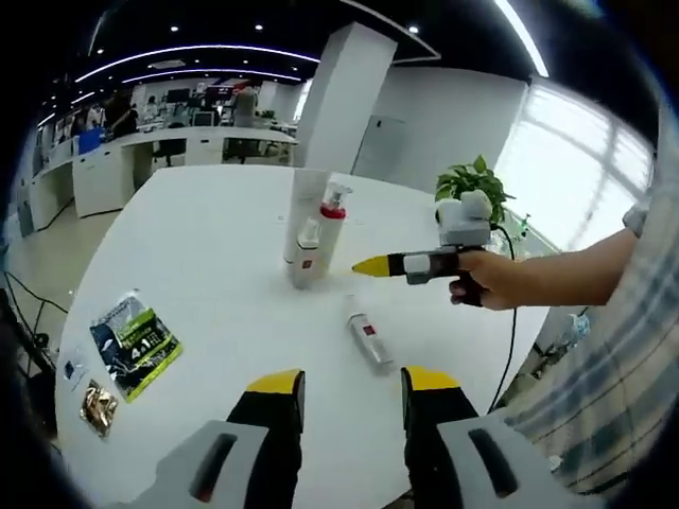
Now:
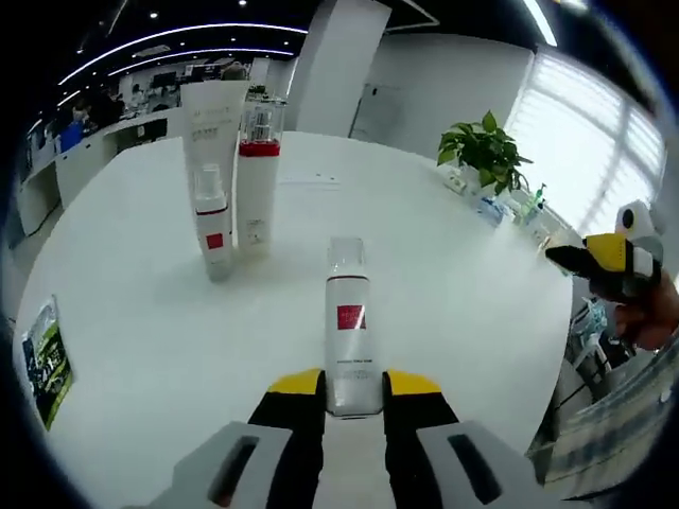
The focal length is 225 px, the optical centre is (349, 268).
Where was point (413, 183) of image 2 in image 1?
[414, 221]
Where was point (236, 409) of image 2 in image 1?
[325, 357]
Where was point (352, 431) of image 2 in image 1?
[388, 369]
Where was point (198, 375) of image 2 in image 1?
[300, 341]
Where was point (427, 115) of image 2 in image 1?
[427, 147]
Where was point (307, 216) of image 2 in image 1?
[344, 250]
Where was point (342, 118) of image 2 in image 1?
[348, 148]
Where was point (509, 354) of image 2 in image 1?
[481, 341]
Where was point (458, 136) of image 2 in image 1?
[453, 178]
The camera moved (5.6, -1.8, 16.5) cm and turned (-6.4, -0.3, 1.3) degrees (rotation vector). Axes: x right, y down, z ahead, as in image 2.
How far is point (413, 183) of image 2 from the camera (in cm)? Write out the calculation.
Same point in image 1: (414, 221)
Lens distortion: too large to triangulate
Depth ≈ 64.9 cm
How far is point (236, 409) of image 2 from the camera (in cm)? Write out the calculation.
Same point in image 1: (325, 357)
Lens distortion: too large to triangulate
Depth ≈ 12.6 cm
